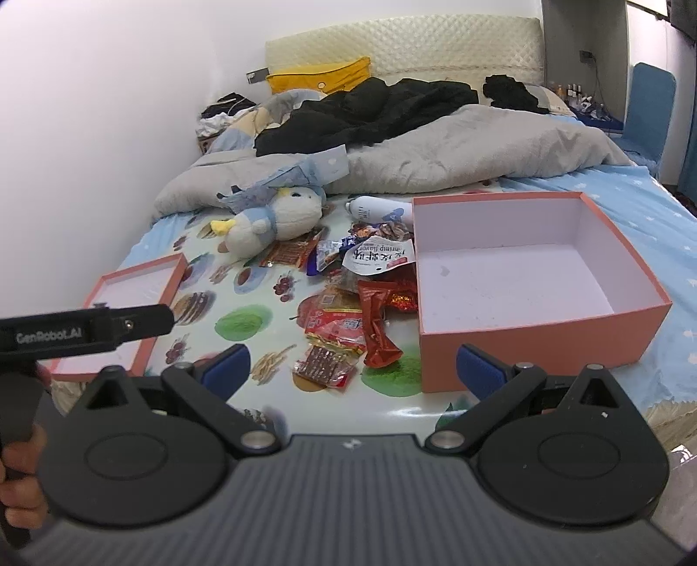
Which lies at a shorter distance from the camera: the surface at column 379, row 240 or the surface at column 137, row 120?
The surface at column 379, row 240.

Work out how far the surface at column 178, row 54 is from the camera's viewpoint. I need it in centimetres. No need to be exact.
148 centimeters.

Distance of the surface at column 167, row 435 from the lens in centimetres? No need to be exact.
5 centimeters.

Identify whichever of the surface at column 503, row 125 and the surface at column 478, row 206 lies farther from the camera.
The surface at column 503, row 125.

